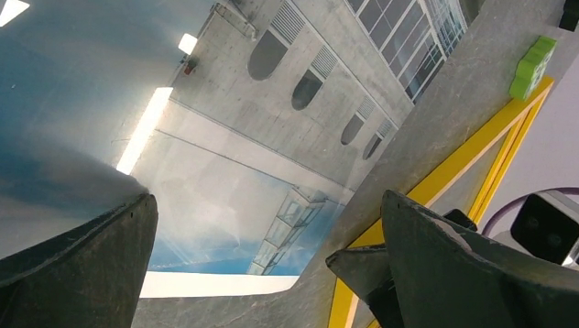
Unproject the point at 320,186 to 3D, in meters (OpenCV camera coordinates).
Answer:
(0.018, 0.013, 0.242)

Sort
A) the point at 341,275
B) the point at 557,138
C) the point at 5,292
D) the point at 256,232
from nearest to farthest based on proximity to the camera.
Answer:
the point at 5,292 → the point at 256,232 → the point at 341,275 → the point at 557,138

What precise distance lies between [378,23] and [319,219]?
128 millimetres

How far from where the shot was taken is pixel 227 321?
0.26 m

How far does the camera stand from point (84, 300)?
9.2 cm

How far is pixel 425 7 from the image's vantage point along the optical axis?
221 mm

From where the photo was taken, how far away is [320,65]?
18.0cm

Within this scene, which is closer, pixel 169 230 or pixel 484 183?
pixel 169 230

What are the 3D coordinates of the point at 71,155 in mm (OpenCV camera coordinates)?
(-65, -3, 115)

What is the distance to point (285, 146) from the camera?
0.636 ft

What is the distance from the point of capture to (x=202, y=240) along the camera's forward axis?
18.6 centimetres

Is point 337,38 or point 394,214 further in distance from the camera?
point 337,38

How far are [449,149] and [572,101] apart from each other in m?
0.50

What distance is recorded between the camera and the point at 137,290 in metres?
0.13

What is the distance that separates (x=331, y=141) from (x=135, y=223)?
0.413 feet

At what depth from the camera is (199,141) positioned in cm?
15.1

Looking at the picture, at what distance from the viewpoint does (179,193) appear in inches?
6.20

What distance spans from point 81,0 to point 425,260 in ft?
0.37

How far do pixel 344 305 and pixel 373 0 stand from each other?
308 millimetres

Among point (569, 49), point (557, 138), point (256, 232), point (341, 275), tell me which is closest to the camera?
point (256, 232)

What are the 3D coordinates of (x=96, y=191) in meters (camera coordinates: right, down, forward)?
(-0.064, 0.009, 0.129)

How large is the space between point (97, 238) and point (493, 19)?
1.113ft

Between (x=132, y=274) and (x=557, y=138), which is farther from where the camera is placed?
(x=557, y=138)
